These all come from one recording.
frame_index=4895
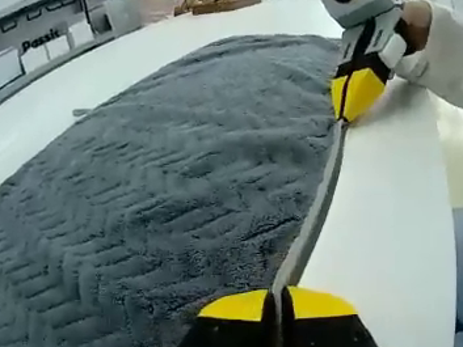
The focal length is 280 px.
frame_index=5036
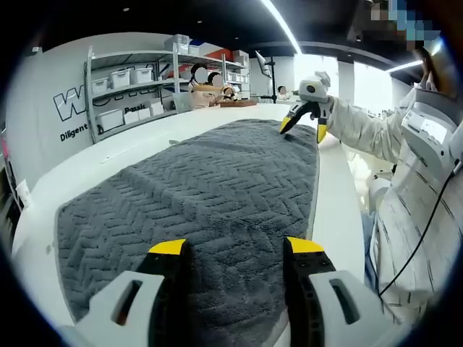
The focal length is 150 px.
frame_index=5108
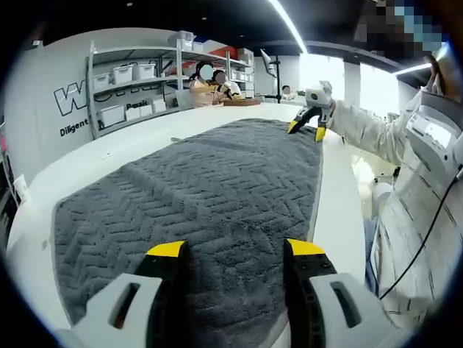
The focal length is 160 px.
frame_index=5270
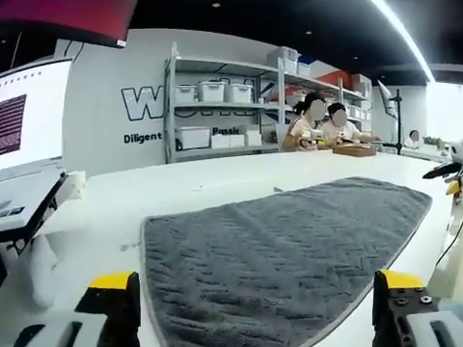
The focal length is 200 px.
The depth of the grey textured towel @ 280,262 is 23.5 centimetres.
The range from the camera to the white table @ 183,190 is 59.3 centimetres.
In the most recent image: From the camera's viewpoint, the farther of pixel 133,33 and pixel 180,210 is pixel 133,33.
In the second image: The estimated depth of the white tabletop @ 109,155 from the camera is 38.2 centimetres.
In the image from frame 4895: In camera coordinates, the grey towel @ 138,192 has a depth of 19.4 centimetres.
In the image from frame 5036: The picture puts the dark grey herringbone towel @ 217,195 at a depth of 18.3 centimetres.
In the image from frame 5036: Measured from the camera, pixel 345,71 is 347.0 centimetres away.
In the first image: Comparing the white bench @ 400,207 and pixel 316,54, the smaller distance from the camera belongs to the white bench @ 400,207.
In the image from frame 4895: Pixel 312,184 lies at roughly 17.0 centimetres from the camera.
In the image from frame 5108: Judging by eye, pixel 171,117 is 93.3 centimetres from the camera.
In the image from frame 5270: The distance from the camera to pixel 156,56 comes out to 242.3 centimetres.
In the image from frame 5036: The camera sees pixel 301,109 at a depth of 35.5 centimetres.
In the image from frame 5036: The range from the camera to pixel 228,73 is 344.9 centimetres.
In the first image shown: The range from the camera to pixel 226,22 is 80.9 centimetres.
